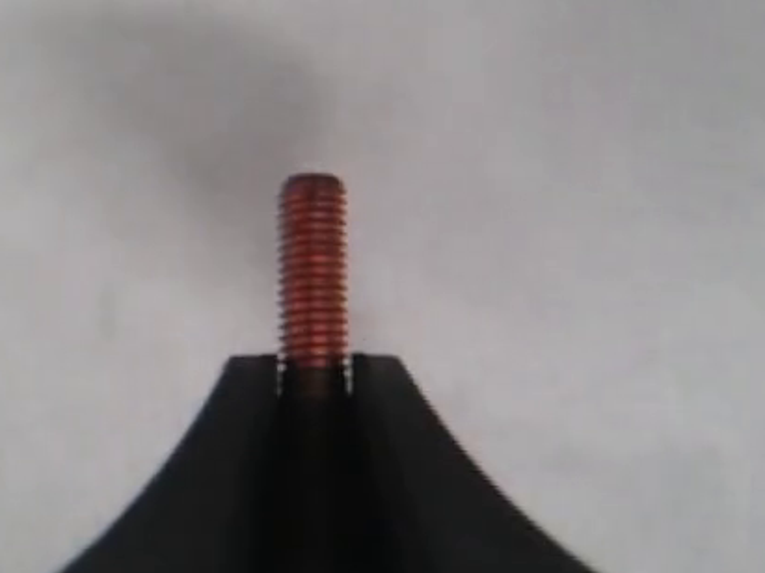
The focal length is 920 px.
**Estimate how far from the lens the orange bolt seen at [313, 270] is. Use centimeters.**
About 10.8 centimeters from the camera.

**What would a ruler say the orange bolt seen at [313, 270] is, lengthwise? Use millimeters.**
23 millimeters, roughly.

